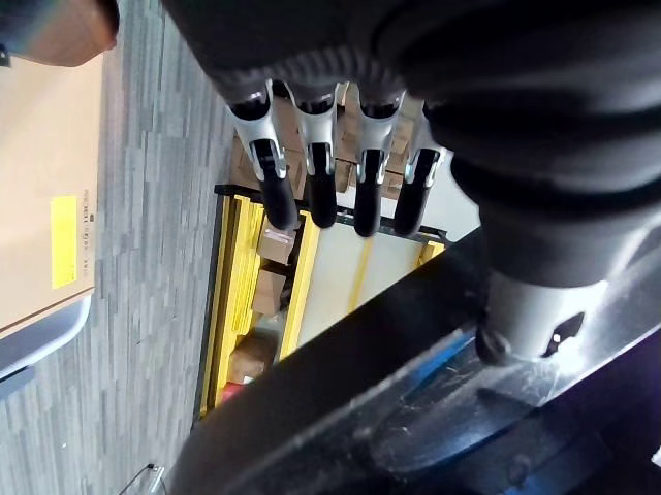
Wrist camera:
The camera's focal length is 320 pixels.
Please identify which of the spot at (72,244) and the spot at (426,338) is nearest the camera.
=> the spot at (426,338)
what is distance between the spot at (426,338) and the spot at (35,72)
Measure in centimetres.
=> 39.9 cm
Between the spot at (636,298) and the spot at (568,387), which is further from where the shot was taken?
=> the spot at (568,387)
Is the spot at (421,335) nearer than 30 cm to the camera or not? (yes/no)
=> yes
